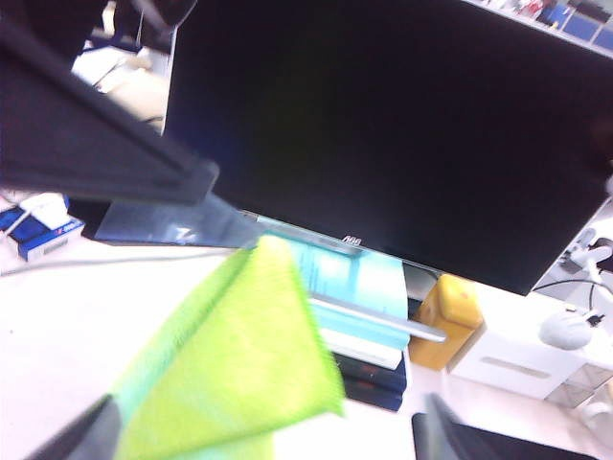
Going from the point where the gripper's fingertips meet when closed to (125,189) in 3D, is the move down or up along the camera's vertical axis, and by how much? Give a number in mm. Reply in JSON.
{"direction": "up", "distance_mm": 47}

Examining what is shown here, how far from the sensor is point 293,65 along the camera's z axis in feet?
1.507

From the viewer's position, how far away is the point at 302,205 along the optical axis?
0.560 metres

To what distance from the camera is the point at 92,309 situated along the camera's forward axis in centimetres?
59.9

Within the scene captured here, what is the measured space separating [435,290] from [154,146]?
2.093 feet

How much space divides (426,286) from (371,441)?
0.309m

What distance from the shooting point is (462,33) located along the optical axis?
43.3 cm

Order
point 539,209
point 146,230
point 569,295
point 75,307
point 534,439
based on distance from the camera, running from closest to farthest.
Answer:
point 146,230
point 539,209
point 75,307
point 534,439
point 569,295

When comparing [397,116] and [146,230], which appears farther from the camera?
[397,116]

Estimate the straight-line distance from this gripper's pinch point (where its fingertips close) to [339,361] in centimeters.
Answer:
53.4

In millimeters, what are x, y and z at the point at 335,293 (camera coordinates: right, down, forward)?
(34, 94, 629)

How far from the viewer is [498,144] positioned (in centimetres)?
49.4

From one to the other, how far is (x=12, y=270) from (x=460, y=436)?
26.93 inches

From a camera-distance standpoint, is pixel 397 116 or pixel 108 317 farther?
pixel 108 317

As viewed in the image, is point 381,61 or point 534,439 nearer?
point 381,61

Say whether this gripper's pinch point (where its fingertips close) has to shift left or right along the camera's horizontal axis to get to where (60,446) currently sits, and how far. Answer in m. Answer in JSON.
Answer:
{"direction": "left", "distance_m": 0.035}

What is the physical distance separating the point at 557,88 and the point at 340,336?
0.398 meters

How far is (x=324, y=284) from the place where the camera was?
0.636 metres

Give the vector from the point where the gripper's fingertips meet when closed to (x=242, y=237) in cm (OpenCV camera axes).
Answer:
(-1.9, -3.4, 7.9)

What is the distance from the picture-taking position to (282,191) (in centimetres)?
55.0

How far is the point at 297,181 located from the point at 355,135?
93 millimetres

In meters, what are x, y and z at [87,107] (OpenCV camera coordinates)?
(-0.055, -0.030, 0.108)

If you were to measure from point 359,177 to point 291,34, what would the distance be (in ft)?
0.589

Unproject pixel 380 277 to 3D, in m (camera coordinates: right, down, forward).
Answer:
(0.109, 0.077, 0.690)

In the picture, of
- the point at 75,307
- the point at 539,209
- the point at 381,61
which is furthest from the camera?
the point at 75,307

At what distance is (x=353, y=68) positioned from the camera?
458 millimetres

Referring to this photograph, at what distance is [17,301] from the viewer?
57.1 cm
